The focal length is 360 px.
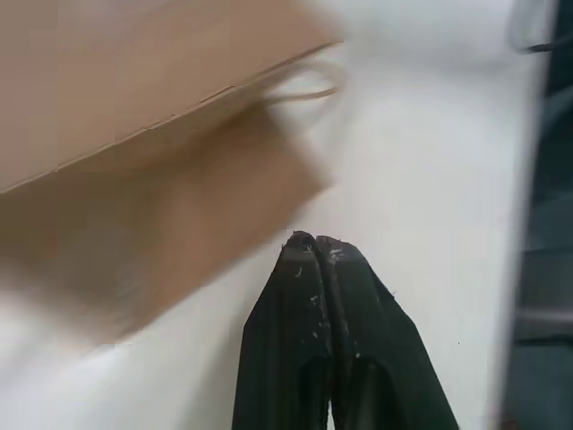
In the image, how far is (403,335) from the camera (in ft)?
0.201

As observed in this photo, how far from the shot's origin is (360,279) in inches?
2.76

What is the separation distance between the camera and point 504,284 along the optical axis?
0.627 feet

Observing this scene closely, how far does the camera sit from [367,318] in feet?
0.203

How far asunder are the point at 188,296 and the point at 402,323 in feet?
0.372

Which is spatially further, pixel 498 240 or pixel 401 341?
pixel 498 240

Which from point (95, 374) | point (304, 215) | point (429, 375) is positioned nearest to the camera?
point (429, 375)

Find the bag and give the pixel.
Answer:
(134,90)

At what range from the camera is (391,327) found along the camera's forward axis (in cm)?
6.2

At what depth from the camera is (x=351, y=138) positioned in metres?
0.225

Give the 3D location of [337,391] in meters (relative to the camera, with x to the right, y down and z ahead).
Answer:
(0.009, 0.030, 0.060)

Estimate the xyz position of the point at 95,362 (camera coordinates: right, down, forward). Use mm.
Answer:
(-79, 61, 145)

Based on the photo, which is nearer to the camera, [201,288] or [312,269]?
[312,269]

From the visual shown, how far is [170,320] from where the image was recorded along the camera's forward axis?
0.496 feet

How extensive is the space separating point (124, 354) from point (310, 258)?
0.111 m

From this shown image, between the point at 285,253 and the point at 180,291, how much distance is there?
0.297ft

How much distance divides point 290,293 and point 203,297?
0.324 ft

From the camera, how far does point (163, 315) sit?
0.152 m
